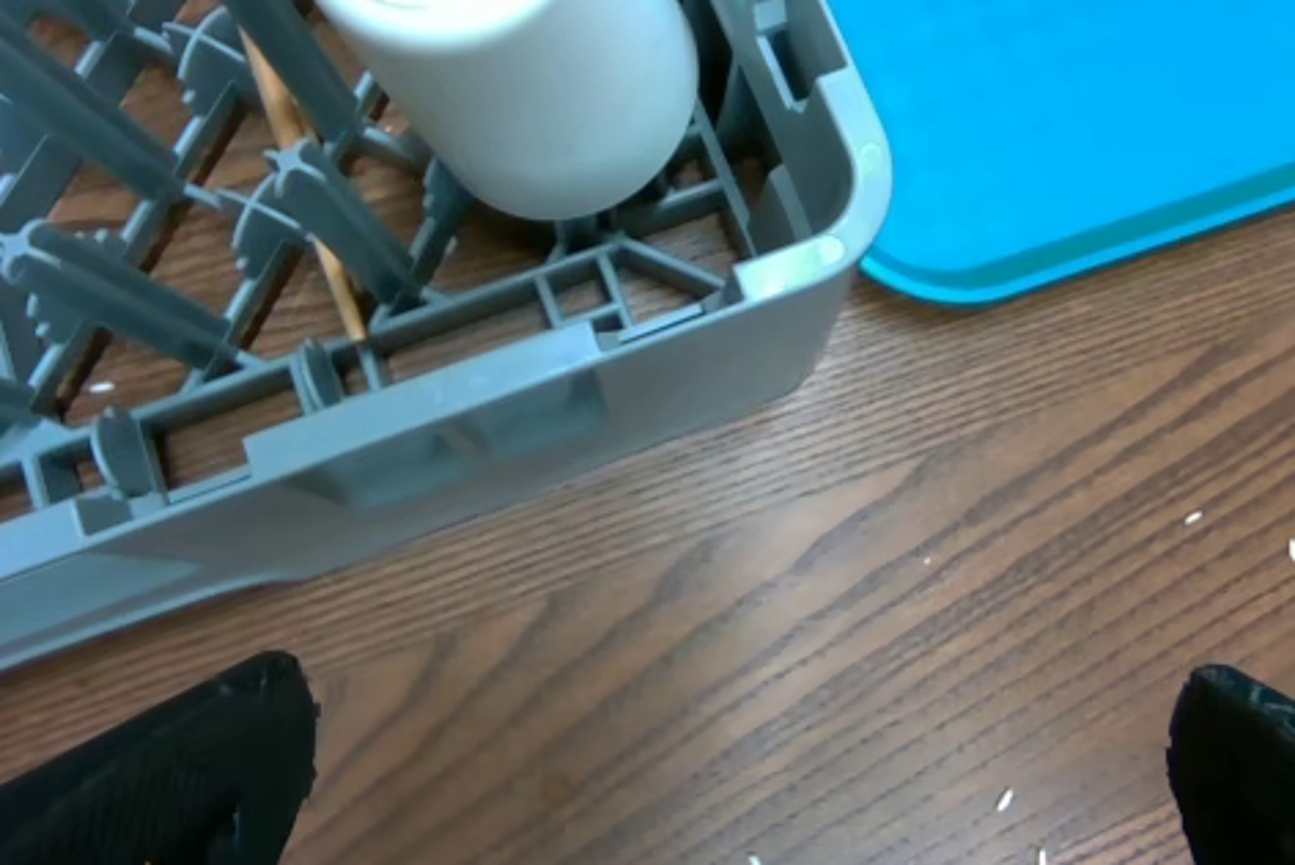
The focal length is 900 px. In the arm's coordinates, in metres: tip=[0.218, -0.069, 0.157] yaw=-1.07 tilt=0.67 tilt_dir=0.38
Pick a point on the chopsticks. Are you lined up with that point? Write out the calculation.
Chopsticks: at (278, 102)
Spot straight below the gripper: (683, 621)
Offset right in the image: about -0.116 m
Offset up in the image: about 0.139 m
Image right, in the arm's axes = (cos(yaw), sin(yaw)) = (cos(-1.07), sin(-1.07)) = (0.480, -0.877)
Image up, in the arm's axes = (-sin(yaw), cos(yaw)) = (0.877, 0.480)
Move = offset right * image right + offset up * image up = -0.116 * (0.480, -0.877) + 0.139 * (0.877, 0.480) = (0.066, 0.168) m
Target = tip + move = (0.218, -0.069) + (0.066, 0.168) = (0.284, 0.099) m
Distance to move = sqrt(0.066^2 + 0.168^2) = 0.180 m
Lined up (within 0.02 m)? 0.180 >= 0.02, so no
